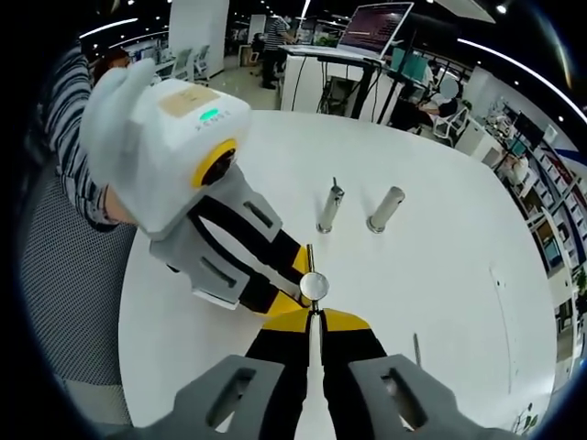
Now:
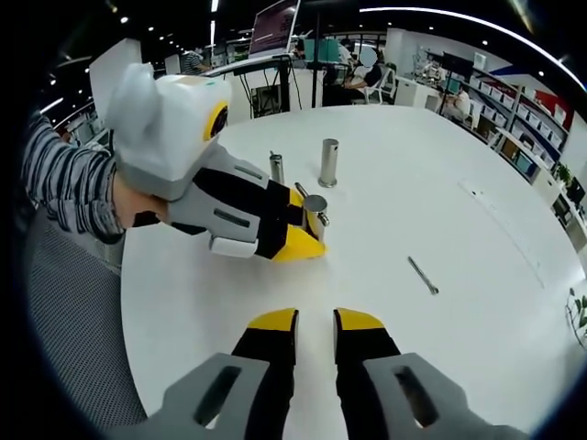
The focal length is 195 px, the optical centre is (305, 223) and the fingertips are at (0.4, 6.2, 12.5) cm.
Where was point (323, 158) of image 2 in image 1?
[382, 204]
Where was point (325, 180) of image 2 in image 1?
[374, 223]
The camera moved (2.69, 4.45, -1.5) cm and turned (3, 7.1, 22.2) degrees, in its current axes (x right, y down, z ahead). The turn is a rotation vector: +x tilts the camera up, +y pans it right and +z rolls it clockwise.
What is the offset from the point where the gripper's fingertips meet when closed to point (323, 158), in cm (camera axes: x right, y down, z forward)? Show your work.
Match in image 1: (382, 204)
Lens distortion: small
With the camera's turn undone = (382, 204) rotated by (-3, -7.1, -22.2) degrees = (345, 193)
Parallax in y = 193 − 158 = 35 px
Pixels from centre = 193 − 223 = -30 px
Depth = (focal length × move down − pixels from centre × move ahead) / parallax = (195 × 4.45 − (-30) × (-1.5)) / 35 = (867.75 − 45) / 35 = 822.75 / 35 = 23.5 cm
Right of the camera ≈ 2.3 cm
Down from the camera ≈ -8.2 cm
Offset = (right, down, depth) − fingertips = (2.3, -8.2, 23.5) − (0.4, 6.2, 12.5) = (1.9, -14.4, 11.0) cm
Between the fingers? no
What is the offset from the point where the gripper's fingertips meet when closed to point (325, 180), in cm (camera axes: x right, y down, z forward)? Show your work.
Match in image 1: (374, 223)
Lens distortion: small
With the camera's turn undone = (374, 223) rotated by (-3, -7.1, -22.2) degrees = (345, 212)
Parallax in y = 212 − 180 = 32 px
Pixels from centre = 212 − 223 = -11 px
Depth = (focal length × move down − pixels from centre × move ahead) / parallax = (195 × 4.45 − (-11) × (-1.5)) / 32 = (867.75 − 16.5) / 32 = 851.25 / 32 = 26.6 cm
Right of the camera ≈ 2.8 cm
Down from the camera ≈ -6.1 cm
Offset = (right, down, depth) − fingertips = (2.8, -6.1, 26.6) − (0.4, 6.2, 12.5) = (2.4, -12.3, 14.1) cm
Between the fingers? no
